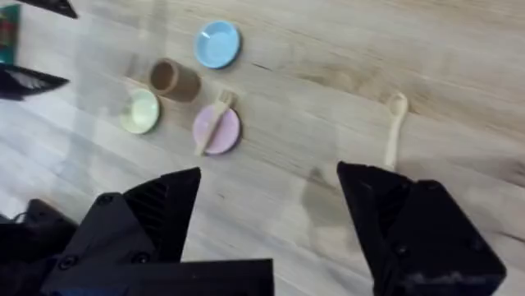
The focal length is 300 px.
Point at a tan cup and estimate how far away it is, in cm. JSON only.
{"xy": [174, 81], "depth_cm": 44.7}
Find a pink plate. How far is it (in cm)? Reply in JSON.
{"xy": [226, 134], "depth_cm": 46.6}
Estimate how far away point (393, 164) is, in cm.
38.9
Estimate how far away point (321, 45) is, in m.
0.437
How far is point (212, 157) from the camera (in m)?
0.480
